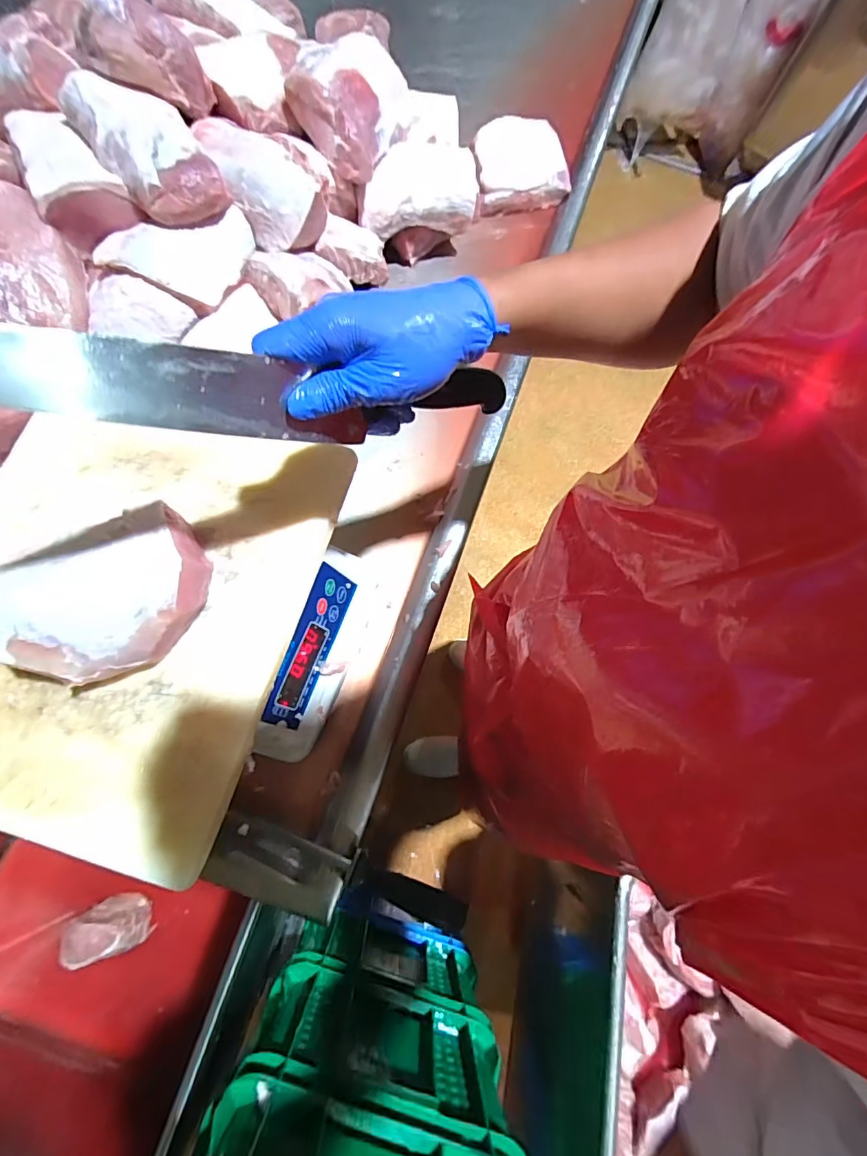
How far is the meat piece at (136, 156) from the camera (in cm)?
54.5
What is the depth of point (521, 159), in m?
0.740
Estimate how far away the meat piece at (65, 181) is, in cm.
55.9
